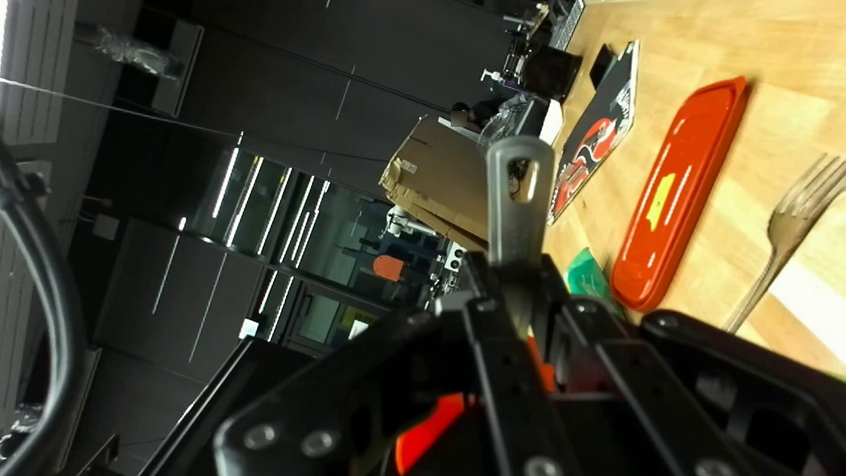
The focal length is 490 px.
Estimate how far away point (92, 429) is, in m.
5.245
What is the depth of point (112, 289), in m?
5.068
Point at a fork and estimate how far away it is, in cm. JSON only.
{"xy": [787, 231], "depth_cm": 32.5}
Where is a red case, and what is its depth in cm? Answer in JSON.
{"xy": [681, 199], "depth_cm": 45.9}
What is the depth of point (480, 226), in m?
1.206
